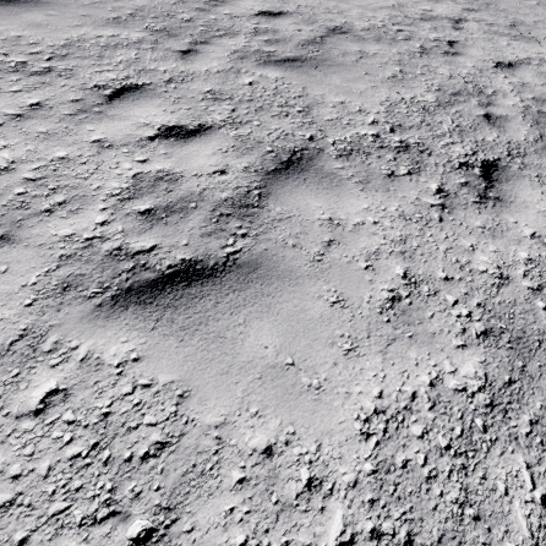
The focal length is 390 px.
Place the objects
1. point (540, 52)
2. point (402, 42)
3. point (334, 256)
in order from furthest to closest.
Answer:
1. point (540, 52)
2. point (402, 42)
3. point (334, 256)

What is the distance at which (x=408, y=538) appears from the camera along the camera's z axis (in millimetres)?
1821

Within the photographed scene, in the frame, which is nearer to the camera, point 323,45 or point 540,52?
point 323,45

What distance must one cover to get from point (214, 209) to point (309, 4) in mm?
6301

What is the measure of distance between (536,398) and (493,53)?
6.89 metres

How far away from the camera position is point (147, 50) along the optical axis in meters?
5.19

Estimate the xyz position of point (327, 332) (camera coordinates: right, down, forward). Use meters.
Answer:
(0.36, 0.38, 2.53)

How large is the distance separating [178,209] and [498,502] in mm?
2819

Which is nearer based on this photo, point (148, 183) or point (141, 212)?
point (141, 212)

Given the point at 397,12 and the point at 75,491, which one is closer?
the point at 75,491

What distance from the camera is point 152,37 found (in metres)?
5.50

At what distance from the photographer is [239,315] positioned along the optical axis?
8.39ft

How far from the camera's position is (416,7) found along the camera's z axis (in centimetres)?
844

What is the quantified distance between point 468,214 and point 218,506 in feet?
10.3

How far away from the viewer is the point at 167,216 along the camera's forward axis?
10.2 ft

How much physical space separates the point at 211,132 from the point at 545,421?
12.1 ft

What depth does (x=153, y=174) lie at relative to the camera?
136 inches

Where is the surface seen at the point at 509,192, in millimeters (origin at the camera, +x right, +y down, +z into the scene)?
(2473, -837, 3868)

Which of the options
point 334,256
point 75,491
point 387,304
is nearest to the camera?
point 75,491

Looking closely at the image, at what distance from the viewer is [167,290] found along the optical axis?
2639 millimetres

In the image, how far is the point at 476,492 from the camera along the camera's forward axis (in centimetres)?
197

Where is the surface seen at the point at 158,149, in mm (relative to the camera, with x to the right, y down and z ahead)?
(-1049, -1151, 3718)

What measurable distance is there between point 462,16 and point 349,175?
779cm
